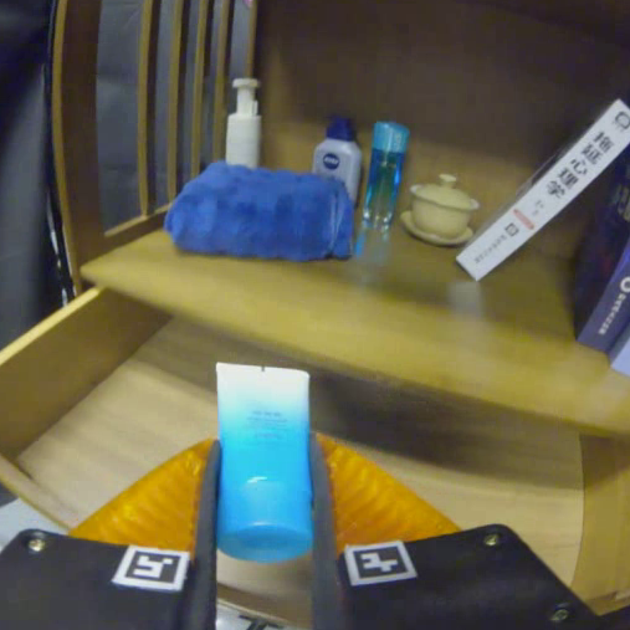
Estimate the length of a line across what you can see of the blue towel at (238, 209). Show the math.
Physical size ≈ 15.6 cm
Edge pixels: (173, 204), (352, 220)
Size in the image = √((352 − 173)² + (220 − 204)²) = 180 px
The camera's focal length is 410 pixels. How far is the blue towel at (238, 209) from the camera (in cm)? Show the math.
Distance = focal length × physical size ÷ size in the image = 410 × 15.6 ÷ 180 = 35.5 cm
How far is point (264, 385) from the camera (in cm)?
14.7
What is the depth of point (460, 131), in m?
0.43
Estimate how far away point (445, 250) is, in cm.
41.7
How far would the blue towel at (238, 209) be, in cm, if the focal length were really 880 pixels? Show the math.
Distance = focal length × physical size ÷ size in the image = 880 × 15.6 ÷ 180 = 76.3 cm
